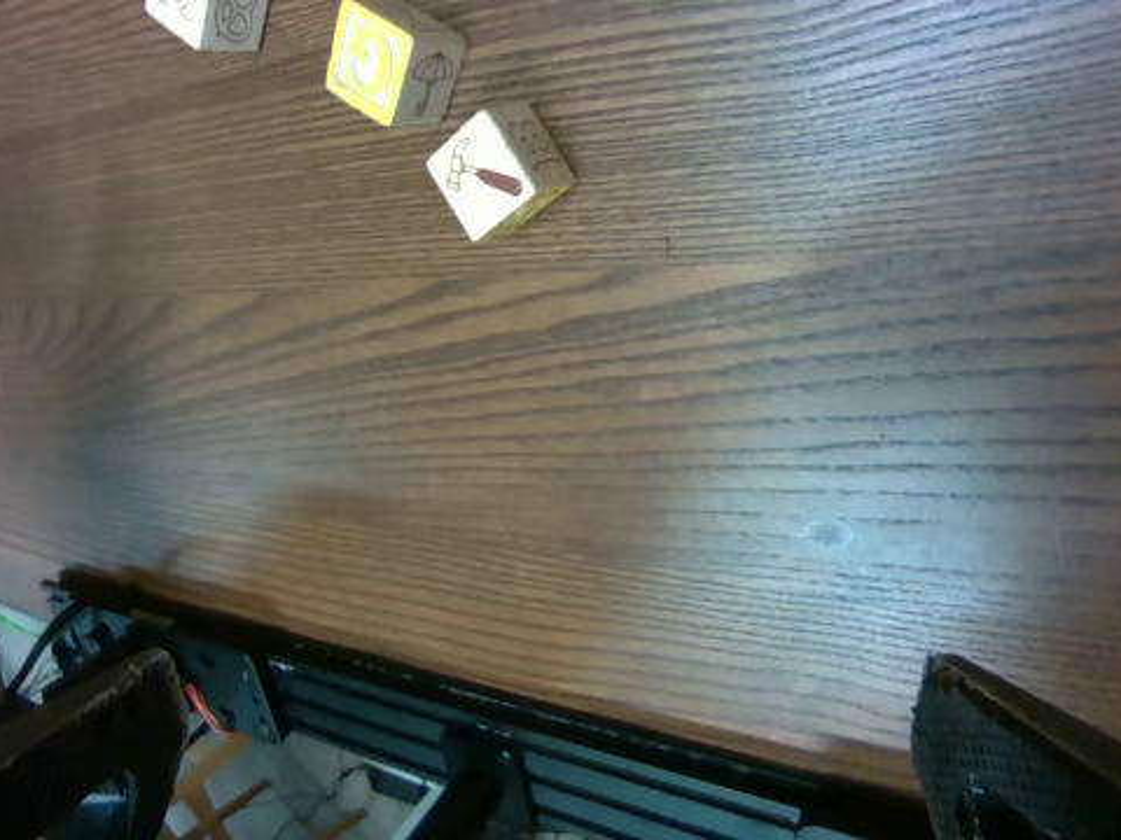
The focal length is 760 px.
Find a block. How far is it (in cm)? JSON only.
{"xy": [398, 54], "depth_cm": 23.3}
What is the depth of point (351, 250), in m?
0.31
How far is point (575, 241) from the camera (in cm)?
26.2
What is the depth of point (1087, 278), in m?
0.19
